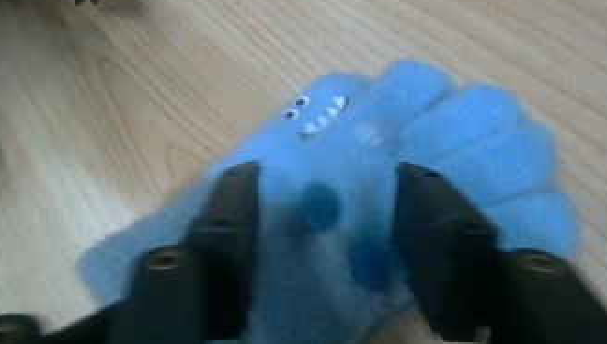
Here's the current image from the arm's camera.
Query: Which is nearest the camera out of pixel x=416, y=324 and pixel x=83, y=114?
Result: Pixel x=416, y=324 is closer.
Query: What's the distance between pixel x=241, y=21 and the glove at x=423, y=131? Roughly is fine.
Result: Looks like 10 cm.
Query: Depth reading at pixel x=241, y=21? Roughly is fine.
Result: Looks like 17 cm.
Query: I'd like the distance from the camera to pixel x=287, y=265. Roughly is fine.
Result: The camera is 9 cm from pixel x=287, y=265.
Query: Kindly provide the distance between pixel x=528, y=81 and pixel x=416, y=324. Roughly is fine.
Result: 10 cm or so.
Query: How far is pixel x=168, y=50 from where the picture was taken? Roughly is fine.
Result: Approximately 17 cm.
Query: So how far away from us is the glove at x=423, y=131 in this picture? Roughly is fine.
Result: 11 cm from the camera.
Query: Report the depth value at pixel x=528, y=81. Roughly is fine.
Result: Its depth is about 15 cm.
